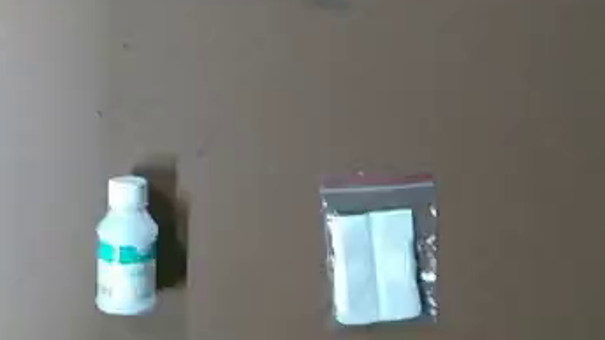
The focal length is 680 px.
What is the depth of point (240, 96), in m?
0.53
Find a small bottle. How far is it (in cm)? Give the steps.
Location: (127, 231)
Opposite edges: (127, 177), (127, 314)
Size in pixels = 314 − 177 = 137 px
Real size ≈ 10.2 cm
Distance from the camera = focal length × real size / size in pixels = 680 × 10.2 / 137 = 50.6 cm
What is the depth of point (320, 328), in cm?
55.5
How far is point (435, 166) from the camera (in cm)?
53.9
